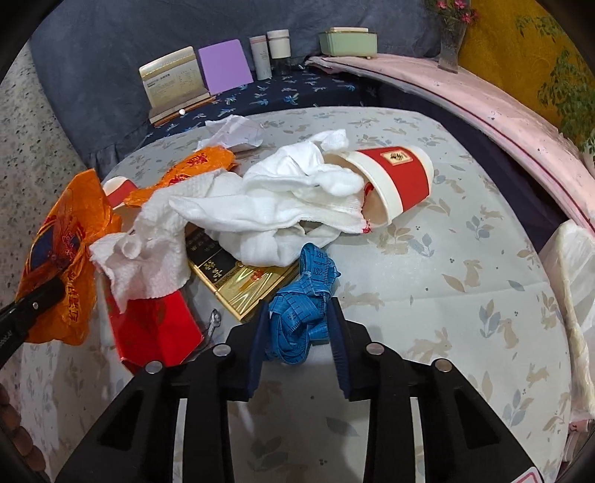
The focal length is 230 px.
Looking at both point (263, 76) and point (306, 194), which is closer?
point (306, 194)

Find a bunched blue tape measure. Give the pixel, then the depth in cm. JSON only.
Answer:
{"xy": [301, 297], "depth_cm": 12.1}

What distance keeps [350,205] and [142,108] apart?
2.891ft

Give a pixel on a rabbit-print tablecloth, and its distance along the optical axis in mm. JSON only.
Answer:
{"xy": [465, 297], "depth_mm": 127}

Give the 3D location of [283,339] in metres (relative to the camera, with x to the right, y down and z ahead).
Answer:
(-0.008, 0.046, 0.113)

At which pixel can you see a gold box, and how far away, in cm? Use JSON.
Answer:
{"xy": [242, 286], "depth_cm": 13.9}

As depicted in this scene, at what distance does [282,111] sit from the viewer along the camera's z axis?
0.347 m

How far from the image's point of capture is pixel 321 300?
0.125m

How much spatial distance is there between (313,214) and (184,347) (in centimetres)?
12.0

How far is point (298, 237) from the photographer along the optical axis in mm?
153

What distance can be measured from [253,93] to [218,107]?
0.422ft

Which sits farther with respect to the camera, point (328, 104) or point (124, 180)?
point (328, 104)

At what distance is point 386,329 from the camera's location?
0.413 ft

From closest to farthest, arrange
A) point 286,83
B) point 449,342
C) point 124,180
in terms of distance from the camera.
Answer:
point 449,342 → point 124,180 → point 286,83

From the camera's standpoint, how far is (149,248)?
0.435 ft

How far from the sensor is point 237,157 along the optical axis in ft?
0.863

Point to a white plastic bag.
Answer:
(573, 279)

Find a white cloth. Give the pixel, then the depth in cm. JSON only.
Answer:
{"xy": [290, 201], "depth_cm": 14.5}

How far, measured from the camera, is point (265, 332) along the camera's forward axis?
0.329 feet

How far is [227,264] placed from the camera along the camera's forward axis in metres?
0.153

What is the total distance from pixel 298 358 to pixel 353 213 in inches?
3.85

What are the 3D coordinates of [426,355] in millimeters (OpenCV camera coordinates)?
(76, 63, 112)

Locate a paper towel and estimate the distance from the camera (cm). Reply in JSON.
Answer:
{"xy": [149, 253], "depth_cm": 13.3}
